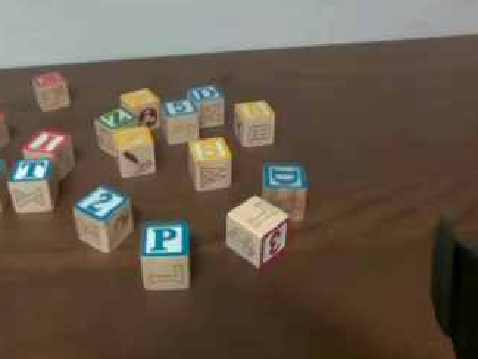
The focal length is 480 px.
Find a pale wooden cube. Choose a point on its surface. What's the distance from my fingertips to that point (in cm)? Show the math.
Where the fingertips would meet: pixel (187, 291), depth ≈ 9.5 cm
Pale wooden cube: pixel (102, 212), depth ≈ 32.3 cm
Forward = object depth - fingertip depth = 32.3 - 9.5 = 22.8 cm
Right of the fingertips ≈ -5.8 cm
Down from the fingertips ≈ 3.1 cm
Straight-line distance = √(forward² + right² + down²) = √(22.8² + (-5.8)² + 3.1²) = 23.7 cm
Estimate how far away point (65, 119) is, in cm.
49.2
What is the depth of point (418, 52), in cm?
60.6
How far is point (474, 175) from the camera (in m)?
0.389
